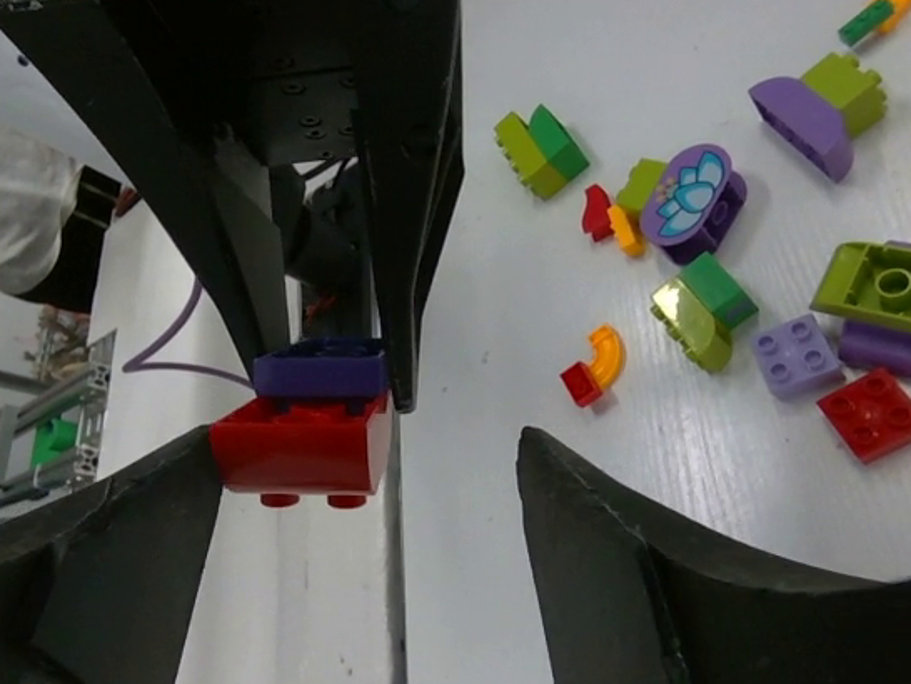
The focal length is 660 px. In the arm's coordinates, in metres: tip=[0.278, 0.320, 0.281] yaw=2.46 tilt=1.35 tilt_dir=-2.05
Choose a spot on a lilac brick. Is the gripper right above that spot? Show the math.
Lilac brick: pixel (796, 357)
Going straight down, the gripper lands at: (368, 440)
Gap right in the picture: about 0.054 m
Gap up in the picture: about 0.086 m
Picture right, in the arm's axes = (cos(yaw), sin(yaw)) = (cos(2.46), sin(2.46)) = (-0.777, 0.630)
Picture up, in the arm's axes = (-sin(yaw), cos(yaw)) = (-0.630, -0.777)
Move = gap right * picture right + gap up * picture up = 0.054 * (-0.777, 0.630) + 0.086 * (-0.630, -0.777) = (-0.096, -0.033) m
Target = tip + move = (0.278, 0.320) + (-0.096, -0.033) = (0.182, 0.287) m
Distance to move = sqrt((-0.096)^2 + (-0.033)^2) = 0.102 m
Lined up (within 0.02 m)? 0.102 >= 0.02, so no
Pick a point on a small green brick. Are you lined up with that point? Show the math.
Small green brick: pixel (566, 157)
Going straight down, the gripper lands at: (368, 440)
Gap right in the picture: about -0.050 m, ignoring height (the point only appears right of the landing spot because of the viewpoint)
Gap up in the picture: about 0.263 m
Picture right, in the arm's axes = (cos(yaw), sin(yaw)) = (cos(2.46), sin(2.46)) = (-0.777, 0.630)
Picture up, in the arm's axes = (-sin(yaw), cos(yaw)) = (-0.630, -0.777)
Move = gap right * picture right + gap up * picture up = -0.050 * (-0.777, 0.630) + 0.263 * (-0.630, -0.777) = (-0.127, -0.236) m
Target = tip + move = (0.278, 0.320) + (-0.127, -0.236) = (0.151, 0.084) m
Distance to move = sqrt((-0.127)^2 + (-0.236)^2) = 0.268 m
Lined up (within 0.02 m)? 0.268 >= 0.02, so no
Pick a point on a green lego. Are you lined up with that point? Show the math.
Green lego: pixel (851, 87)
Going straight down, the gripper lands at: (368, 440)
Gap right in the picture: about 0.109 m
Gap up in the picture: about 0.213 m
Picture right, in the arm's axes = (cos(yaw), sin(yaw)) = (cos(2.46), sin(2.46)) = (-0.777, 0.630)
Picture up, in the arm's axes = (-sin(yaw), cos(yaw)) = (-0.630, -0.777)
Move = gap right * picture right + gap up * picture up = 0.109 * (-0.777, 0.630) + 0.213 * (-0.630, -0.777) = (-0.219, -0.097) m
Target = tip + move = (0.278, 0.320) + (-0.219, -0.097) = (0.059, 0.223) m
Distance to move = sqrt((-0.219)^2 + (-0.097)^2) = 0.240 m
Lined up (within 0.02 m)? 0.240 >= 0.02, so no
